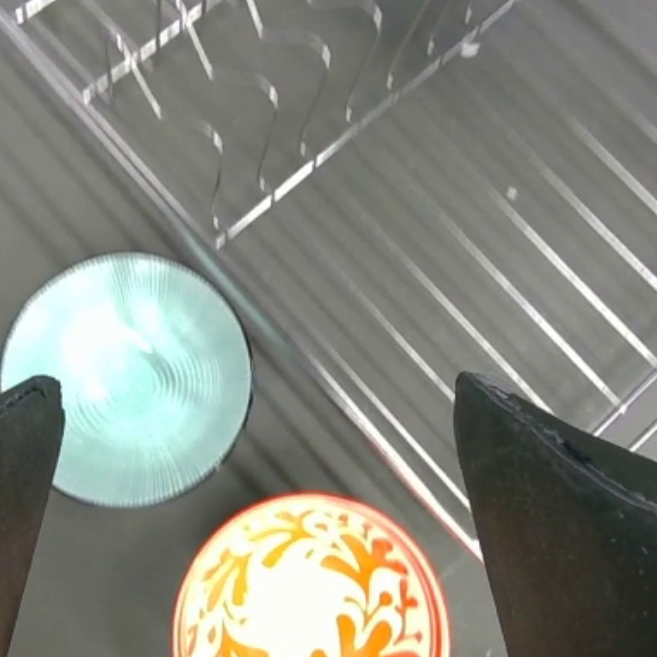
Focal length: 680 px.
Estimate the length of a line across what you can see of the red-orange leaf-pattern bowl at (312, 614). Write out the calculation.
Physical span ≈ 11.2 cm
Edges: (176, 605), (444, 605)
Apparent span = 444 - 176 = 268 px
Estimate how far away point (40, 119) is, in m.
0.380
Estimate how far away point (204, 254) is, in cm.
36.5
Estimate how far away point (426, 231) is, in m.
0.368
